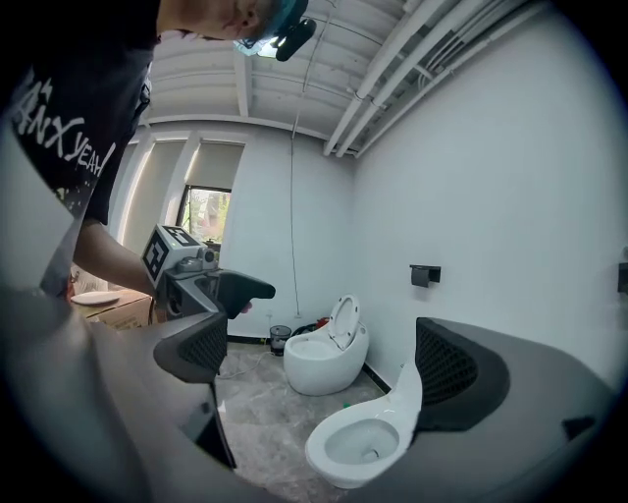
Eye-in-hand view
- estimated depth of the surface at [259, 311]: 152 cm
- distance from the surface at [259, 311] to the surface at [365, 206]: 172 cm
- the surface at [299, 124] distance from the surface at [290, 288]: 218 cm
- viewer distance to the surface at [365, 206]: 168 cm
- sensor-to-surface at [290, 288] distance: 164 cm
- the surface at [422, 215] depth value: 94 cm
